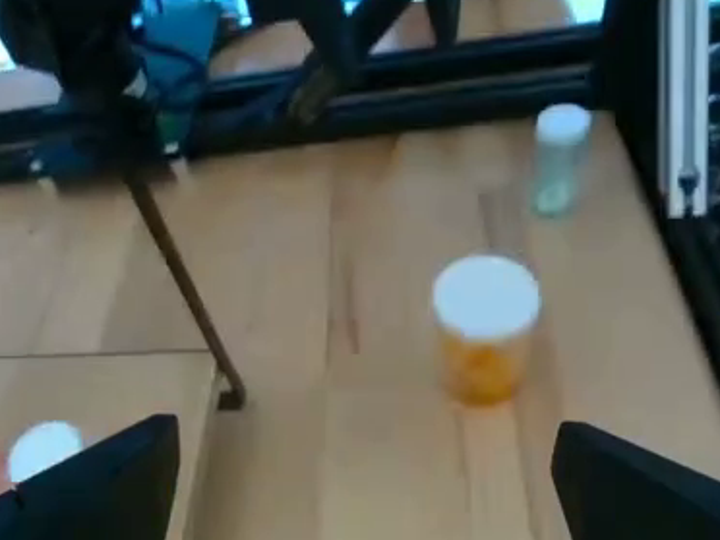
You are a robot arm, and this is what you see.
(1) how far left-right is the tiny teal bottle relative to the hand
Solution: 12.3 cm right
(2) Looking at this photo, what's the depth of the white cap?
Solution: 26.5 cm
(3) Would a 10 cm advance of the TCP along its approach vector fall short of the tiny teal bottle? True or false?
Solution: True
(4) teleop check: sideways distance from claw to the white cap?
Solution: 6.2 cm right
(5) Up or down from the gripper's aim in the wrist cam: how far to the tiny teal bottle?
Solution: 3.6 cm up
